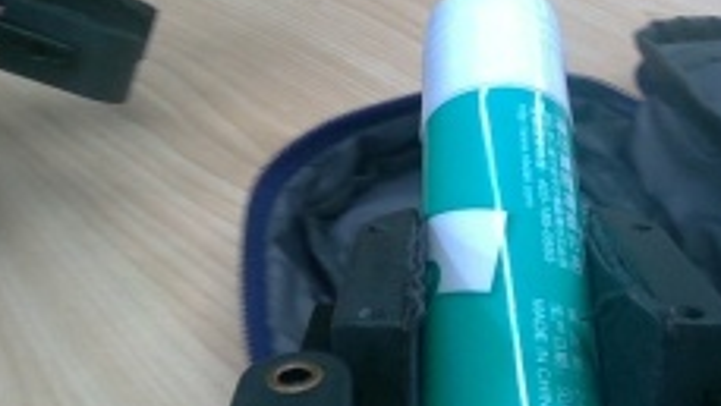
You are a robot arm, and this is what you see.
<question>Let me know the depth of the surface at 587,259. I need it in cm. Answer in a sentence.</question>
<answer>In this image, the depth of the surface at 587,259 is roughly 9.3 cm.</answer>
<question>Let me know the depth of the surface at 521,55. I need it in cm. Answer in a sentence.</question>
<answer>In this image, the depth of the surface at 521,55 is roughly 12.1 cm.</answer>
<question>Let me know the depth of the surface at 278,284. I need it in cm. Answer in a sentence.</question>
<answer>In this image, the depth of the surface at 278,284 is roughly 19.1 cm.</answer>
<question>Let me know the depth of the surface at 168,212. I need it in cm. Answer in a sentence.</question>
<answer>In this image, the depth of the surface at 168,212 is roughly 26.9 cm.</answer>
<question>Let me know the depth of the surface at 593,199. I need it in cm. Answer in a sentence.</question>
<answer>In this image, the depth of the surface at 593,199 is roughly 21.7 cm.</answer>
